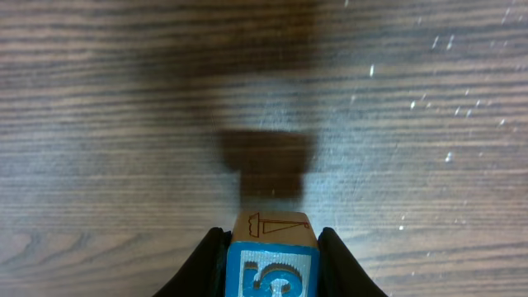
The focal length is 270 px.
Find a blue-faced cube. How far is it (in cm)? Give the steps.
Position in the image: (274, 252)
Edges: (227, 253), (318, 255)
Size in pixels = sqrt((318 - 227)**2 + (255 - 253)**2) = 91 px
Actual size ~ 2.7 cm
Distance = focal length * actual size / size in pixels = 270 * 2.7 / 91 = 8.0 cm
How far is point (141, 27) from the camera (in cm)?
8.1
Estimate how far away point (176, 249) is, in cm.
14.7
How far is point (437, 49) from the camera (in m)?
0.08
